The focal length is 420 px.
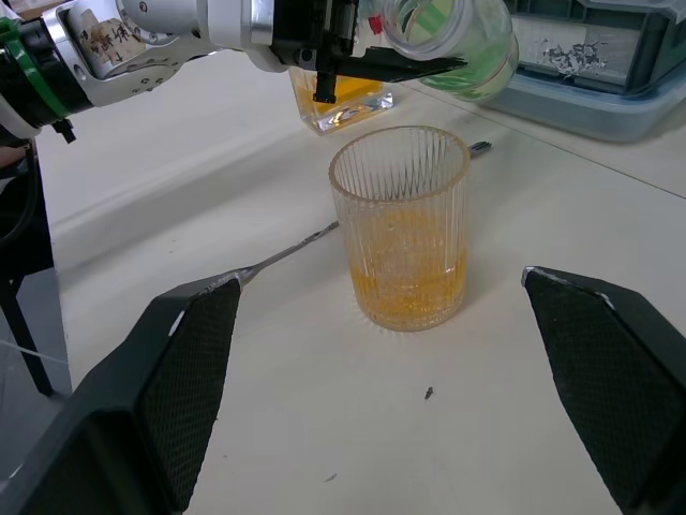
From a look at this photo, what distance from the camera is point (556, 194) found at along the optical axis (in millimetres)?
304

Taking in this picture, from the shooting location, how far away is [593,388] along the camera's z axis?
7.7 cm

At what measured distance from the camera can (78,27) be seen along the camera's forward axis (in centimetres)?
25.2

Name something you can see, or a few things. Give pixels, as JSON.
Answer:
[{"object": "square bottle", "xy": [341, 104]}]

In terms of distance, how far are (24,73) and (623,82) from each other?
1.358 feet

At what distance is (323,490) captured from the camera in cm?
18.6

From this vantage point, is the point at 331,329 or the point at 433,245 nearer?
the point at 433,245

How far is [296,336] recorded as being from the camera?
25.0 cm

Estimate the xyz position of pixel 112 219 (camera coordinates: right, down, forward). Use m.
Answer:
(-0.204, -0.032, 0.370)

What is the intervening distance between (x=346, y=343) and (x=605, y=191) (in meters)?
0.217

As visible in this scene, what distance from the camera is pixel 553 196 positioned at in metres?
0.303

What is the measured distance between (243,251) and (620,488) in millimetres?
272

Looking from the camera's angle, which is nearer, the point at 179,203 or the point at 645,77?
the point at 645,77

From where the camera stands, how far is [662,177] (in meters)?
0.296

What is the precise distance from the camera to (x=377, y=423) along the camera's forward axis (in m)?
0.205

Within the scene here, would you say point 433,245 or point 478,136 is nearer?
point 433,245

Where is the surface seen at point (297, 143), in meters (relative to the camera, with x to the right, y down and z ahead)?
(-0.045, -0.112, 0.418)

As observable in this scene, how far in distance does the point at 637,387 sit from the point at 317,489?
15.8 cm
